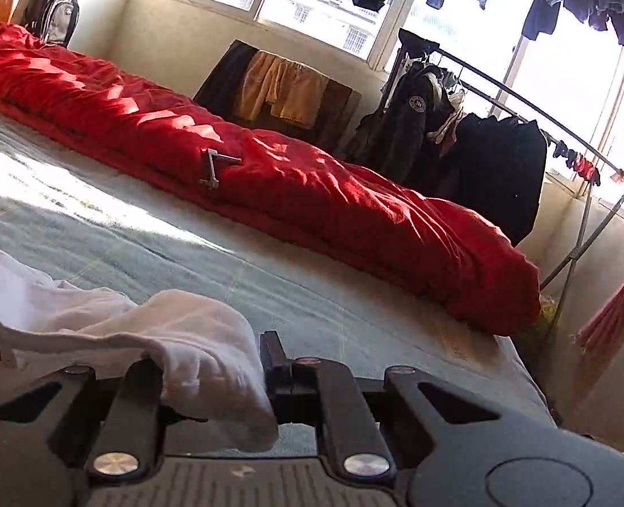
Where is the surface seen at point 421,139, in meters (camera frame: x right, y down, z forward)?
(0.410, -0.411, 1.487)

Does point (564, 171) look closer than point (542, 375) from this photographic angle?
No

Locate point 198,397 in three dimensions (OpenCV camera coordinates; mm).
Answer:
(-24, 32, 87)

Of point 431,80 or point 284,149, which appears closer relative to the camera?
point 284,149

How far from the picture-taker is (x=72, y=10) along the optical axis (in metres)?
1.492

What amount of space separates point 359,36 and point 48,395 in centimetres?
255.1

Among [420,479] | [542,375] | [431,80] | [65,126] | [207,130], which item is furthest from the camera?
[542,375]

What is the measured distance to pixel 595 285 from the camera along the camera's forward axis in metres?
1.869

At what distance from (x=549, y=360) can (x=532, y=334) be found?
0.180 meters

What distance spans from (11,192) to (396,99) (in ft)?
4.535

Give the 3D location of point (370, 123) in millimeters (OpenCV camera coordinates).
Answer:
(284, -600, 1919)

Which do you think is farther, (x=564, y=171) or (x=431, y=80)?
(x=564, y=171)

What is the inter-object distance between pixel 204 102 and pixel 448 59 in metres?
1.093

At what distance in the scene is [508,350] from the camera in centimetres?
85.5

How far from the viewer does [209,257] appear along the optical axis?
0.591 meters

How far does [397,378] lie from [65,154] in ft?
2.691

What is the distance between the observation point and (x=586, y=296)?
191.1cm

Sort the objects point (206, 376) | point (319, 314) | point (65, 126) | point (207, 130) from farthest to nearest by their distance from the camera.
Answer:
point (207, 130) → point (65, 126) → point (319, 314) → point (206, 376)

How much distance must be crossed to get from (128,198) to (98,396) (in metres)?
0.641

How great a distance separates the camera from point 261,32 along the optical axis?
7.239ft

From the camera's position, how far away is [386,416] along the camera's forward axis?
0.085 m

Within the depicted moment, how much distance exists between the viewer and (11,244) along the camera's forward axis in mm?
388

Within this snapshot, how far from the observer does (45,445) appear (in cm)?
5.2
